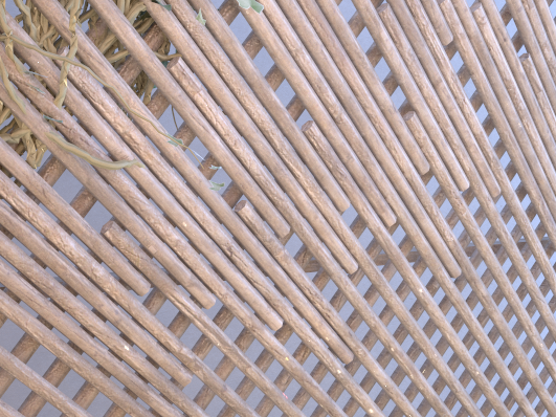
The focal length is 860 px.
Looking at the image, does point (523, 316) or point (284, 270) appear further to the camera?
point (523, 316)

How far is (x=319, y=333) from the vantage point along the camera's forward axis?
6.86ft

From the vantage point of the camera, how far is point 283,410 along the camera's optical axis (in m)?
2.03

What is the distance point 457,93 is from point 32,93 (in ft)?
3.48

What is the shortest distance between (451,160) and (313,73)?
1.56 feet

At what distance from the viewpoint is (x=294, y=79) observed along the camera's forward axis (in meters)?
2.00

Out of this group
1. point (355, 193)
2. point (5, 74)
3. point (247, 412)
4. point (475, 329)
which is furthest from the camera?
point (475, 329)

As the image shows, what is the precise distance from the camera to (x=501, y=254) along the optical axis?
2557mm

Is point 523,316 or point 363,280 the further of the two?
point 363,280

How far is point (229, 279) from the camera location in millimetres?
1923

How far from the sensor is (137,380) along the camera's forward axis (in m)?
1.79

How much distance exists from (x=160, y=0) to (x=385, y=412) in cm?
255

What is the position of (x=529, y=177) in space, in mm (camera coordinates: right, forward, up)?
(688, 2493, 85)

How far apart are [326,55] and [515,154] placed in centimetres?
69

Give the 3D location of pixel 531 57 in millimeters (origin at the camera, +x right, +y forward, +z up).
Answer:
(663, 2471, 375)

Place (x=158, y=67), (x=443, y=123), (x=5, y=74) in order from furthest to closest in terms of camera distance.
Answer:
(x=443, y=123) > (x=158, y=67) > (x=5, y=74)

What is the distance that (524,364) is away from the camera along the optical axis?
2.58 m

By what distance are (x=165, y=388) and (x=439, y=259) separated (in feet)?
2.84

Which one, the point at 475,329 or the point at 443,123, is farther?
the point at 475,329

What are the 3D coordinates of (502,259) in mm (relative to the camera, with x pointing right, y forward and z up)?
(643, 2552, -133)

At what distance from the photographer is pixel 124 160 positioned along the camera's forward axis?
5.76 ft

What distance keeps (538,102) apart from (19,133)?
55.9 inches

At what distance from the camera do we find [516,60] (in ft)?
7.91
